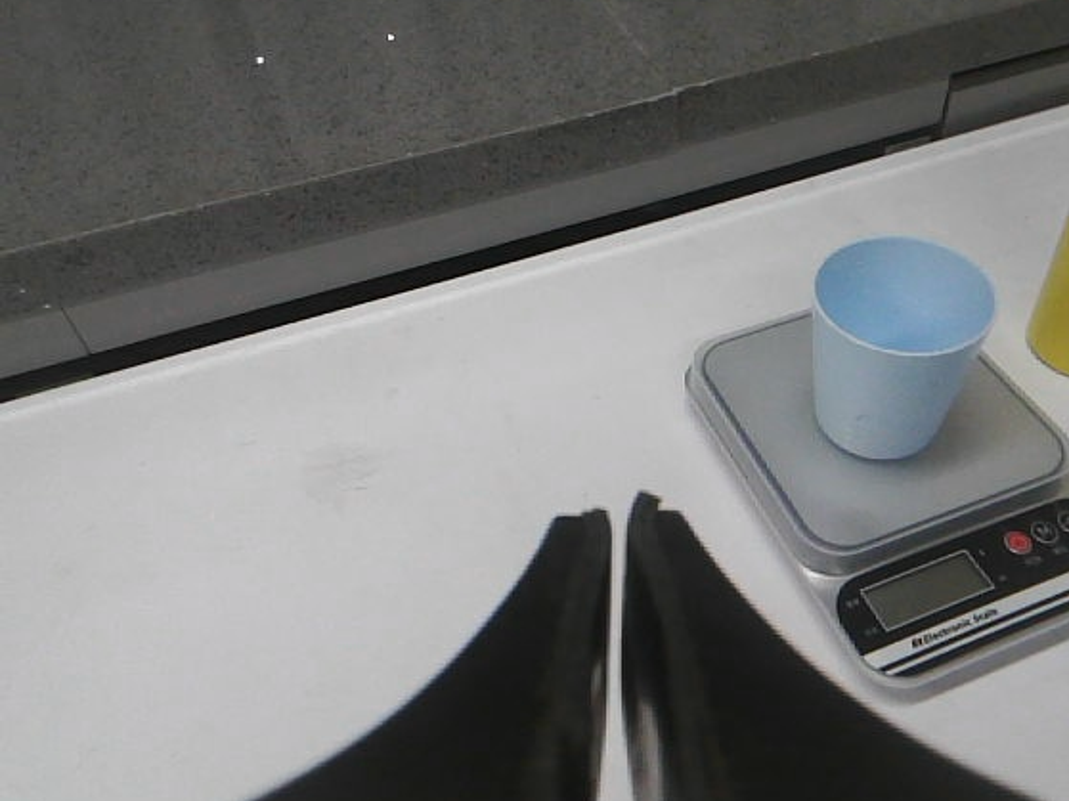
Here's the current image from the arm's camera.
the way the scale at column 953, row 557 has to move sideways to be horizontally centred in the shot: left.
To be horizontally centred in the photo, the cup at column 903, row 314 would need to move left.
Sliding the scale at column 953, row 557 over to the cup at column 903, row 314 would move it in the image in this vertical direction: up.
